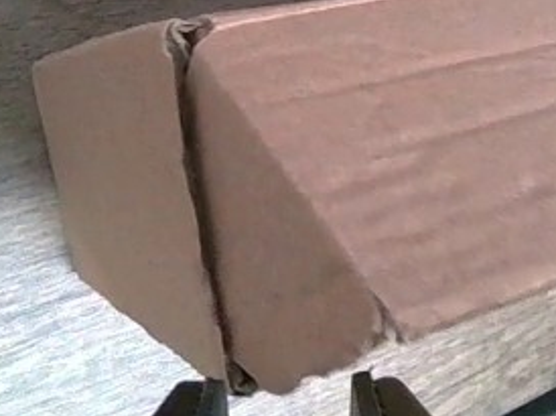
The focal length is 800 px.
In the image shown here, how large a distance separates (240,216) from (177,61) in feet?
0.07

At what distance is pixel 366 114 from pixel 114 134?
53 mm

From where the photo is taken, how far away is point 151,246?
0.419ft

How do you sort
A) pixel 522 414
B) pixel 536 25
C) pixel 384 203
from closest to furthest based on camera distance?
pixel 384 203, pixel 536 25, pixel 522 414

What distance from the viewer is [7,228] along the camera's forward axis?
0.593ft

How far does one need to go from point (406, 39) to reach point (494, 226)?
33 millimetres

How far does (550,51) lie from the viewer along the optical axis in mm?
110

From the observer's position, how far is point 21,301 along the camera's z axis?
185 mm

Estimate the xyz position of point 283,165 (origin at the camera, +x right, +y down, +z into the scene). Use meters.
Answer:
(0.001, -0.005, 0.087)

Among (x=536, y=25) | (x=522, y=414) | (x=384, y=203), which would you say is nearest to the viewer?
(x=384, y=203)

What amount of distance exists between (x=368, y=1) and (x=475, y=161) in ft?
0.11

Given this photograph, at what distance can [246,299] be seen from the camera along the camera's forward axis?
0.10 metres

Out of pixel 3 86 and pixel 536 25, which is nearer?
pixel 536 25

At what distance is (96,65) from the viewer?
0.13 m

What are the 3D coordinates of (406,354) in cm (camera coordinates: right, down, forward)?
(3.8, 4.2, 23.7)

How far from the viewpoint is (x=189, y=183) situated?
0.11 meters

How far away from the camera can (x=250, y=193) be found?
0.10 m

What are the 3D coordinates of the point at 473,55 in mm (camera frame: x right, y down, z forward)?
(27, -21, 106)

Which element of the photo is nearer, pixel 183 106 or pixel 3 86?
pixel 183 106

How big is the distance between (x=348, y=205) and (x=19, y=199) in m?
0.12

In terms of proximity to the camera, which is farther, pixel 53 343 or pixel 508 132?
pixel 53 343

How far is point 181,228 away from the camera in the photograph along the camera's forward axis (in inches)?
4.45
